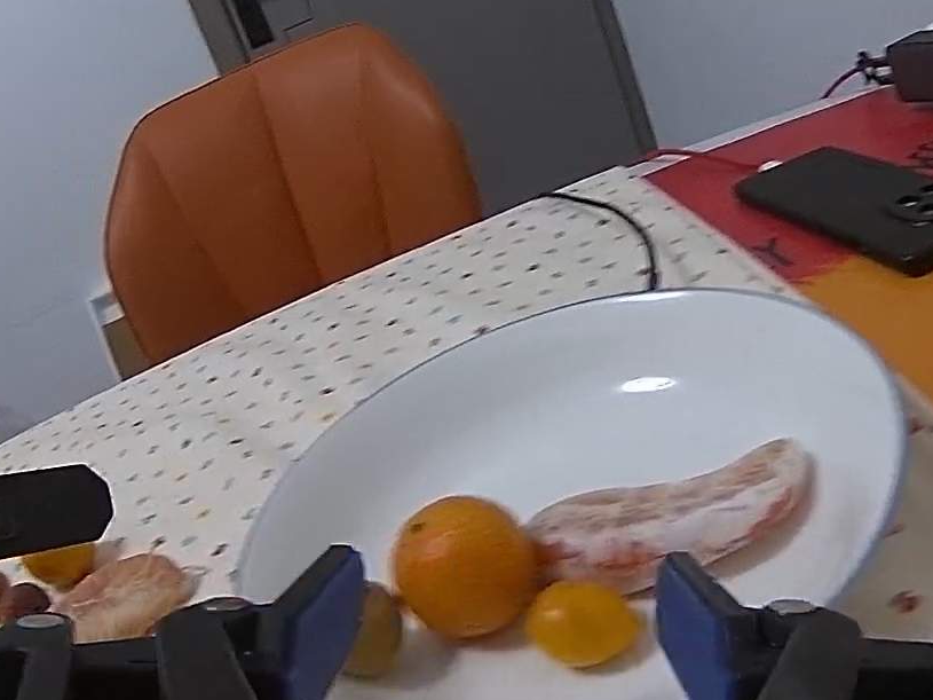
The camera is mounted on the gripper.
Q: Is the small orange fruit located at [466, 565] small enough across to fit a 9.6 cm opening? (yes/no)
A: Yes
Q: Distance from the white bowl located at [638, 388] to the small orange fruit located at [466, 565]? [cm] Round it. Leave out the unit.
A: 11
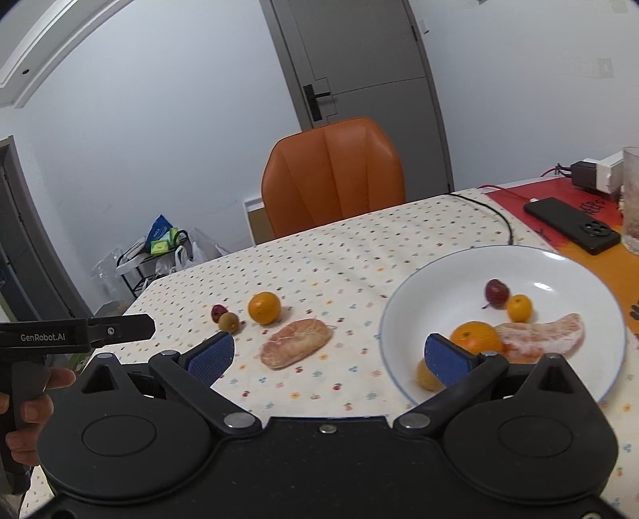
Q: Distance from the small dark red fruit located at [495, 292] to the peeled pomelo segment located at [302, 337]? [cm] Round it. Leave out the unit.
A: 19
